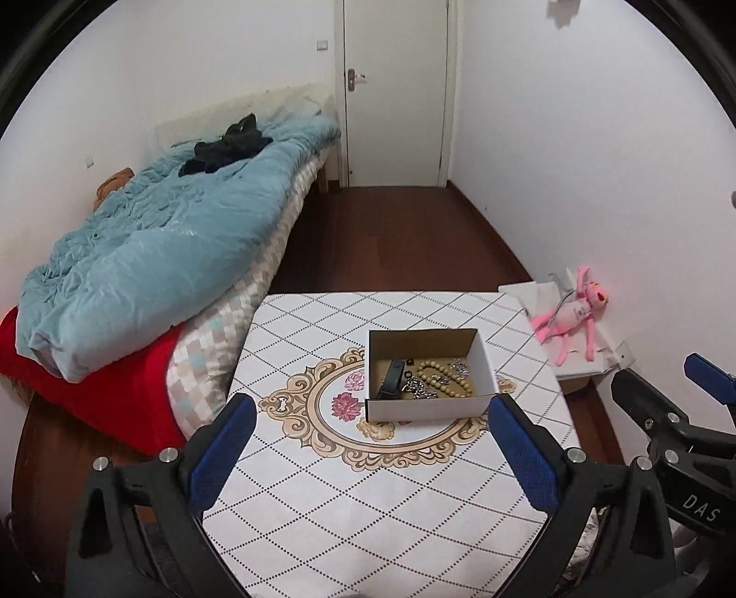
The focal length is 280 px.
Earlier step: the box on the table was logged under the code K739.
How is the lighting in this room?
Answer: Fairly bright and even
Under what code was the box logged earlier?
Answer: K739
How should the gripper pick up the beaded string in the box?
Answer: Grip it gently by a few beads and lift slowly so it doesn't snag on the other items.
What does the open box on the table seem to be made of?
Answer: It seems to be made of thin cardboard.
Verify: the floor at x=391, y=230 has smaller depth from the camera than the point at x=180, y=465.
Answer: no
